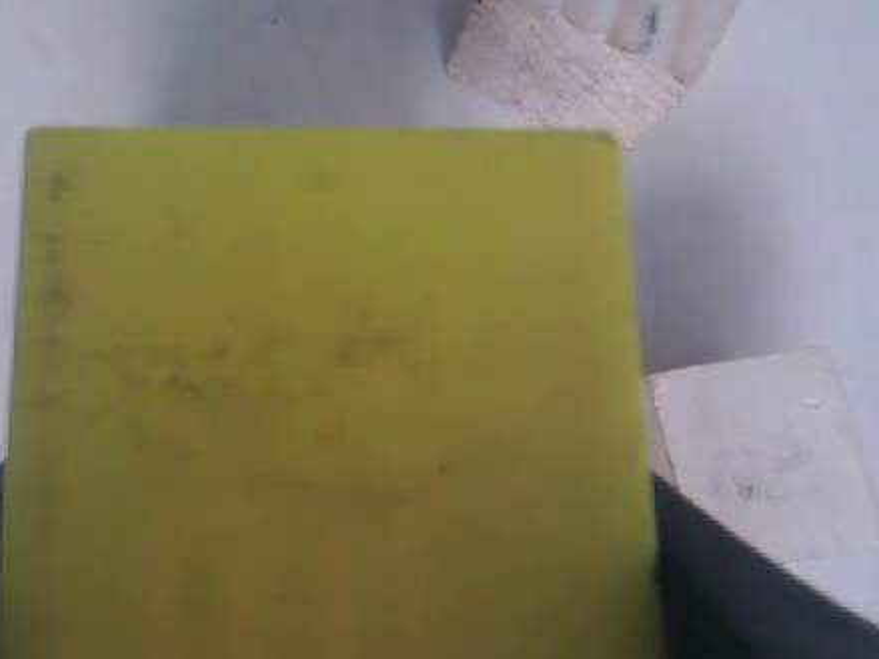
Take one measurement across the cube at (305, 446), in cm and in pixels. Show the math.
Actual span ≈ 5.8 cm
Edge pixels: (11, 446), (645, 446)
Span in the image = 645 − 11 = 634 px
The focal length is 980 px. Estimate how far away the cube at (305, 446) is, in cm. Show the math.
Distance from the camera = focal length × actual span / span in the image = 980 × 5.8 / 634 = 9.0 cm
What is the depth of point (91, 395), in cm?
8.9
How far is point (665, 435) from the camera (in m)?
0.198
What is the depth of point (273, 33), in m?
0.261
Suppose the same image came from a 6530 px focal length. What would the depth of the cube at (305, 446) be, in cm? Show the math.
Distance from the camera = focal length × actual span / span in the image = 6530 × 5.8 / 634 = 59.7 cm
